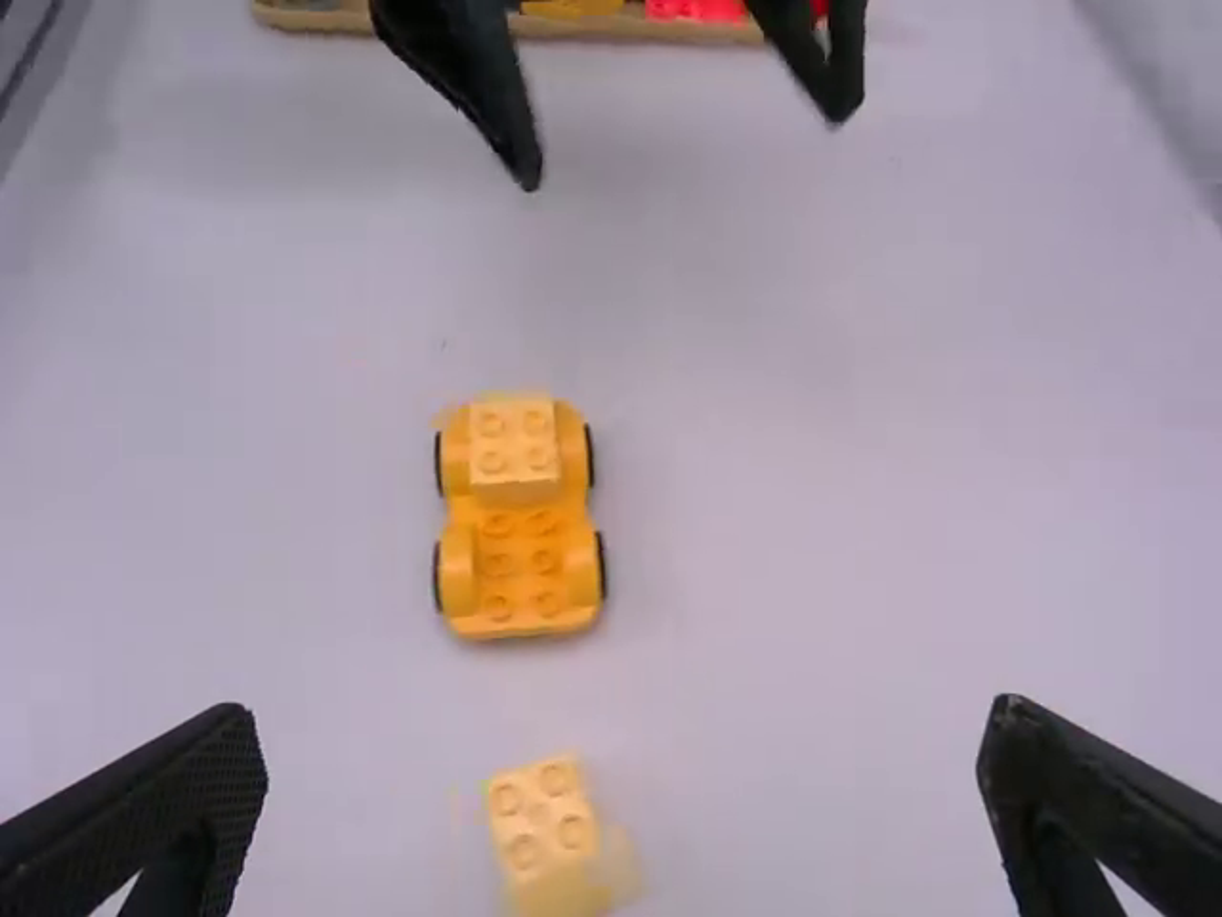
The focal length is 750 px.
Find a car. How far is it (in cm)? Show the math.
Pixel: (520, 575)
Edge pixels: (518, 394), (518, 637)
Span in the image = 637 - 394 = 243 px
Physical span ~ 8.9 cm
Depth = focal length * physical span / span in the image = 750 * 8.9 / 243 = 27.5 cm
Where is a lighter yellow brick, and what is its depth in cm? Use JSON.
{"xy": [512, 449], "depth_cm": 27.1}
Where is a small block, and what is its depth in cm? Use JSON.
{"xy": [545, 824], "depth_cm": 22.9}
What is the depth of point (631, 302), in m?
0.358
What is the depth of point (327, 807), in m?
0.245
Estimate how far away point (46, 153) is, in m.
0.388
